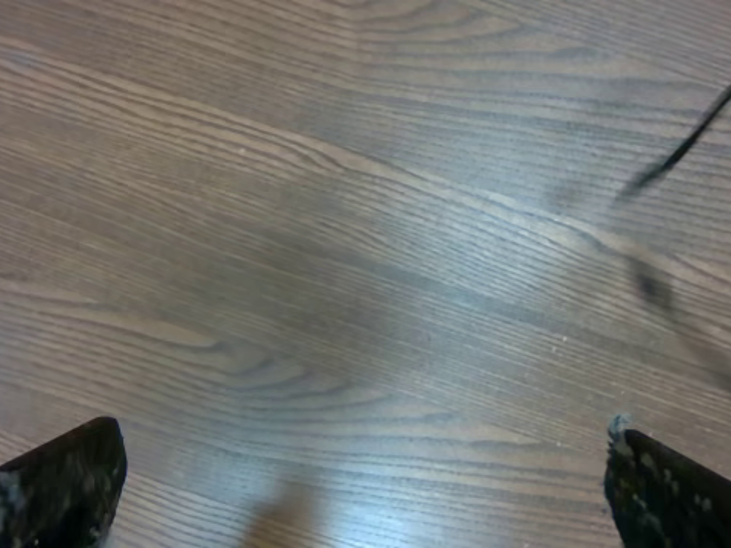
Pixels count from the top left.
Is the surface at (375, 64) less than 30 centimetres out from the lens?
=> No.
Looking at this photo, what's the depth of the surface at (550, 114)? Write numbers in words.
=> Thirty-five centimetres.
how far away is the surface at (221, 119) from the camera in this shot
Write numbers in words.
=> Thirty-six centimetres.
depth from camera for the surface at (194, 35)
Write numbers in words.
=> Thirty-six centimetres.
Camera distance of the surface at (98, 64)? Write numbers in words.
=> Thirty-six centimetres.
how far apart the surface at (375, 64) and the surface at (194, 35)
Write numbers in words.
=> Thirteen centimetres.
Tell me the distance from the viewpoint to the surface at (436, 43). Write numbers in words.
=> Thirty-five centimetres.
